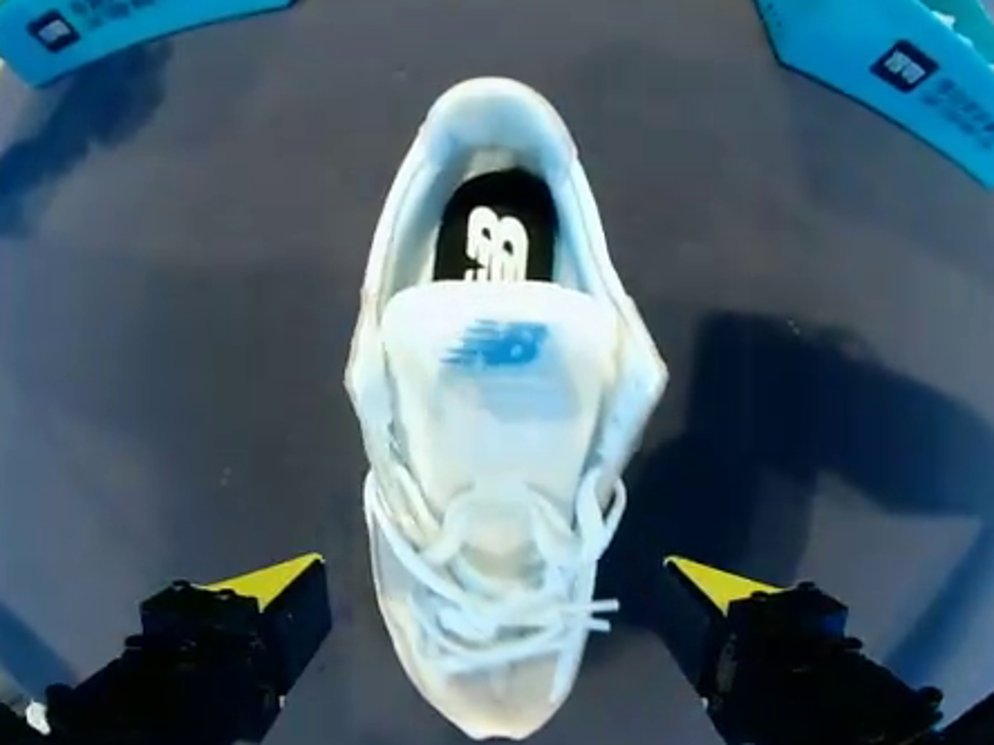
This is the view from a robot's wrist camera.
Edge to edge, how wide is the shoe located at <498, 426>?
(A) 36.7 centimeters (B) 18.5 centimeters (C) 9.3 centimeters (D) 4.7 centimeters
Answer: C
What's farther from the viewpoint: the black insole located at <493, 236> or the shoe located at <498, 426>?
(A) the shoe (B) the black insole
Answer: B
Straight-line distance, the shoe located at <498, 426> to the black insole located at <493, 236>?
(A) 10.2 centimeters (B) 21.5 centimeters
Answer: A
